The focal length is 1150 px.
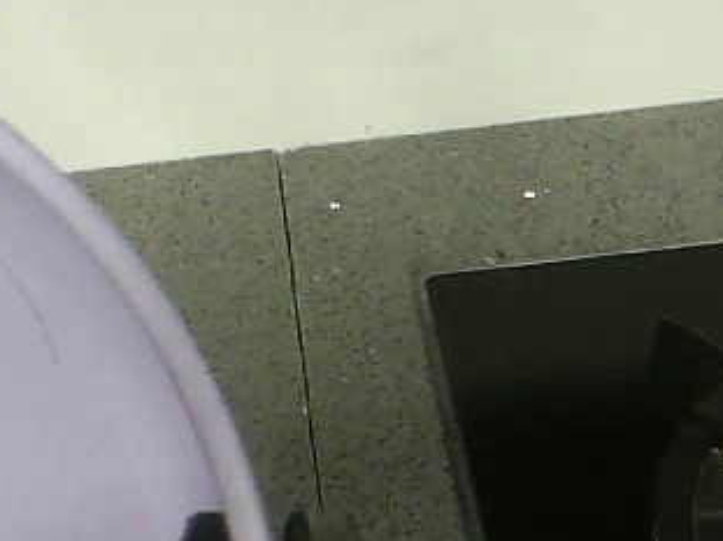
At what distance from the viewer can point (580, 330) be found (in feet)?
1.61

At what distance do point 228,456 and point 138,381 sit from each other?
2.9 centimetres

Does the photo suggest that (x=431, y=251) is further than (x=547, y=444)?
Yes

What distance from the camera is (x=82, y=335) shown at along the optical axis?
0.13 m

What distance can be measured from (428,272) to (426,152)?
0.08 metres

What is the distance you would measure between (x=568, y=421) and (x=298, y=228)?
0.16m

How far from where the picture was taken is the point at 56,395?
0.14m

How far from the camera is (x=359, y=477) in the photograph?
0.45 meters

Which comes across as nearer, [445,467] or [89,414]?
[89,414]

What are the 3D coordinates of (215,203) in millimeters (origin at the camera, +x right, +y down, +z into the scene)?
(-72, -33, 562)

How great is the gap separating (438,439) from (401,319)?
0.215ft

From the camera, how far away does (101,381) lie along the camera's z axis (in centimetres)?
13.4

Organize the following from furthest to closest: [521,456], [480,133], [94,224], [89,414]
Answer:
1. [480,133]
2. [521,456]
3. [89,414]
4. [94,224]

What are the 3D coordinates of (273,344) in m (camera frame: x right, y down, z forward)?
(-0.038, 0.033, 0.498)

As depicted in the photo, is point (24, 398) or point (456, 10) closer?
point (24, 398)

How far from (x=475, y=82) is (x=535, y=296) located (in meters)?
0.13

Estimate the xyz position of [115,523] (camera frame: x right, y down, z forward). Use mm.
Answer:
(-30, 31, 136)

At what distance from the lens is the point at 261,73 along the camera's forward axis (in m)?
0.56

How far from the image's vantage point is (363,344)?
1.629ft

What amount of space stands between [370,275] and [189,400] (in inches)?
16.47

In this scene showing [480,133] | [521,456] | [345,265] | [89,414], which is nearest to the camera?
[89,414]

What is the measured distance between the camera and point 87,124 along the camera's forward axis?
0.56m

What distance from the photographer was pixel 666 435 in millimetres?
455
